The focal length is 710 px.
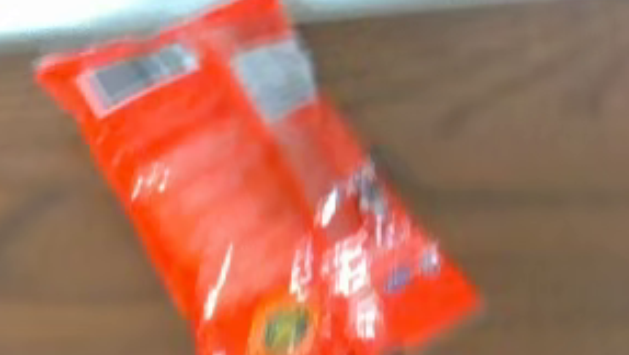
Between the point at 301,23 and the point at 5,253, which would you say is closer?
the point at 5,253

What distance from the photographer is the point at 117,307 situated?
0.271m

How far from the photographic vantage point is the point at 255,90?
28.1cm

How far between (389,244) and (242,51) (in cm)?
9.6

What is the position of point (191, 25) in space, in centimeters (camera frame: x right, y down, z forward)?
(-5.0, -6.1, 29.1)

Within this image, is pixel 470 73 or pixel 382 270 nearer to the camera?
pixel 382 270

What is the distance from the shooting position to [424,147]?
32.7cm

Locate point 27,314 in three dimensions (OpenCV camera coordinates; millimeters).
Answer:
(-112, 53, 261)

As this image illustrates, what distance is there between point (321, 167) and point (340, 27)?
88 mm

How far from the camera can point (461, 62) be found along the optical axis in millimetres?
347

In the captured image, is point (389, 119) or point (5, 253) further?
point (389, 119)

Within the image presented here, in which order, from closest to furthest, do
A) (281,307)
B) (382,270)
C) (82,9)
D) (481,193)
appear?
(281,307) < (382,270) < (82,9) < (481,193)

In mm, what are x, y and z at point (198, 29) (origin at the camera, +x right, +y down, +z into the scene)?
(-47, -59, 289)

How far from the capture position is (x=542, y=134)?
0.344 metres

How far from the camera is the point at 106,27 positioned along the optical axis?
311 millimetres

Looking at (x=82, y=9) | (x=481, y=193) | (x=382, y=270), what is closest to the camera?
(x=382, y=270)

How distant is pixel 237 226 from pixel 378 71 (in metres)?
0.114

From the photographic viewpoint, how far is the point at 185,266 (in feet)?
0.842

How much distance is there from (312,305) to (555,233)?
0.126 metres

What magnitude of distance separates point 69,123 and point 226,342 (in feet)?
0.379

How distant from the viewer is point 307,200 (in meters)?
0.272

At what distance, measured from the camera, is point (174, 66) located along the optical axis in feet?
0.903

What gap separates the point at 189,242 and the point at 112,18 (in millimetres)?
116
